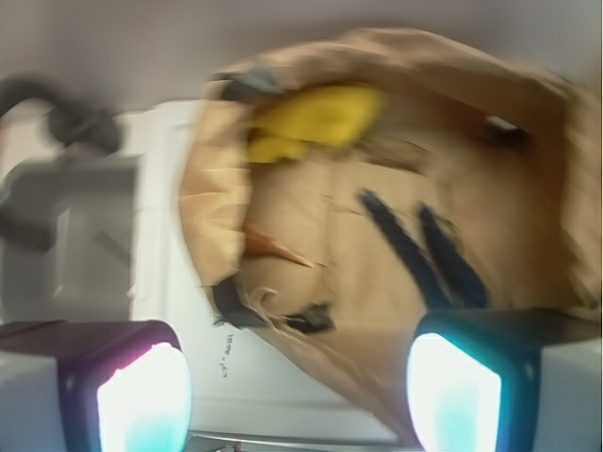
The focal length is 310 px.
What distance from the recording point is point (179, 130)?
296 millimetres

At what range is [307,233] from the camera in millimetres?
263

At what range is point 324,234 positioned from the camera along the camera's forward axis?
0.262m

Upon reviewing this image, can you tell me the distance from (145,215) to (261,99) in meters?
0.154

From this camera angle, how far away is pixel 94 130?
1.058 feet

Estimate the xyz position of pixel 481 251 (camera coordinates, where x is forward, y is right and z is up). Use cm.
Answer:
(24.5, 15.8, -1.7)

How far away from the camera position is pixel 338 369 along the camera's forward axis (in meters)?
0.133

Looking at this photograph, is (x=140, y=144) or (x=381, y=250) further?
(x=140, y=144)

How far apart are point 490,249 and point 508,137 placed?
3.68 inches

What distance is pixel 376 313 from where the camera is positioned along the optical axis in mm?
252

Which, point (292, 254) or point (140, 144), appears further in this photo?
point (140, 144)

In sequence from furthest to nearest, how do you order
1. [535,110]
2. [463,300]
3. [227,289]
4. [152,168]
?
[152,168], [463,300], [535,110], [227,289]

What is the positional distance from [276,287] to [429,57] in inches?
7.73

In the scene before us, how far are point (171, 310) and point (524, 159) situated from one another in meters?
0.318

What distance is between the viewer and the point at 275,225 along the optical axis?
265 millimetres

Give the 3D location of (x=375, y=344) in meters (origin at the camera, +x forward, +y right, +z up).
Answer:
(0.248, 0.072, -0.092)

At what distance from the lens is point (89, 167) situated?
0.319 metres

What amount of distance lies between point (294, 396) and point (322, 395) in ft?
0.076

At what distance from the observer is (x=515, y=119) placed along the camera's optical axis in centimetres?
19.7

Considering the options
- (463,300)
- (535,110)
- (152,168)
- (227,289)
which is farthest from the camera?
(152,168)

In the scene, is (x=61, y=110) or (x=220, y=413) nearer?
(x=220, y=413)

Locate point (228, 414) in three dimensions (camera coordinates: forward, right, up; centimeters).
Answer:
(25.3, -4.8, -15.4)

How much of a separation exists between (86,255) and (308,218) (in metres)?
0.232
